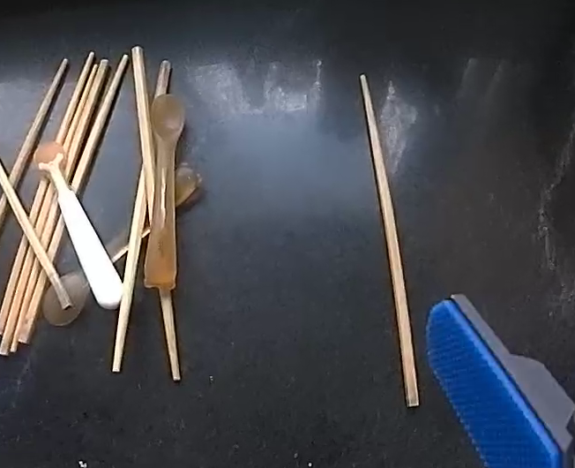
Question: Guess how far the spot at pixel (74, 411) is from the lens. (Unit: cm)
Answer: Approximately 31.8 cm.

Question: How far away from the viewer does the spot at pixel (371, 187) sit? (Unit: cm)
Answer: Roughly 37.5 cm.

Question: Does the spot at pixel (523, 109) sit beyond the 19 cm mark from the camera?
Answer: yep

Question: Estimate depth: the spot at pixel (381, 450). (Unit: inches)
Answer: The spot at pixel (381, 450) sits about 12.3 in away.

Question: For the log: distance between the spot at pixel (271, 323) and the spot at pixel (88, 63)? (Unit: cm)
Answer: It comes to 25.8 cm.

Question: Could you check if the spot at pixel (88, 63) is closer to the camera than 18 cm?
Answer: nope

